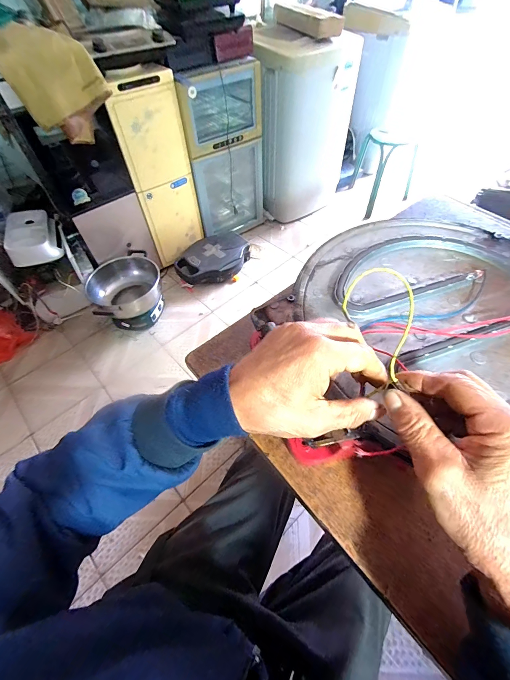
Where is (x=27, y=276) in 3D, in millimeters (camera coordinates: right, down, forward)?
(-1001, -279, 1328)

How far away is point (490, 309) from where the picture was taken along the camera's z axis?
1.115 feet

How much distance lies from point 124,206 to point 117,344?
0.63 m

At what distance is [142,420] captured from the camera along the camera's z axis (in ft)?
0.84

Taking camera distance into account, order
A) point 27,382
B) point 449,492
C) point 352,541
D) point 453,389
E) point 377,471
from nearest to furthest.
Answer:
1. point 449,492
2. point 453,389
3. point 352,541
4. point 377,471
5. point 27,382

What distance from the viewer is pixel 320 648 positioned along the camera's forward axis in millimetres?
448

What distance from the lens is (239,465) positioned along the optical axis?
64.8 cm

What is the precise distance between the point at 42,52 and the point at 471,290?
131.6cm

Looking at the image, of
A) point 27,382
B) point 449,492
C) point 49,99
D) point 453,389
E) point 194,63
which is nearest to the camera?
point 449,492

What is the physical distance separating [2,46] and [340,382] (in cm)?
130.4

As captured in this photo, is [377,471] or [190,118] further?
[190,118]

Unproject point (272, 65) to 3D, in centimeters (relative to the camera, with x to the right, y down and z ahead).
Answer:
(8.0, -125.4, 137.7)

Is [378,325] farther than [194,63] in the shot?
No

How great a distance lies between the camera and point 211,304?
1.55m

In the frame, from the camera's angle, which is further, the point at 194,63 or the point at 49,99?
the point at 194,63

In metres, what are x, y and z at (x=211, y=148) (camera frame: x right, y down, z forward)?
(-0.210, -0.924, 1.452)

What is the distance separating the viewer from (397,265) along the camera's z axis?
0.38m

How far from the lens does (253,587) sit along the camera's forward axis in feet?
1.68

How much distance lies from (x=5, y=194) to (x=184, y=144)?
0.97 metres

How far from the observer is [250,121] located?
1.53 meters

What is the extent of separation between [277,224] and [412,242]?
1695 mm

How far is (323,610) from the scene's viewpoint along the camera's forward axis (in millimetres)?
495

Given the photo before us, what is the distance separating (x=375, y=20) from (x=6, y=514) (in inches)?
104.00
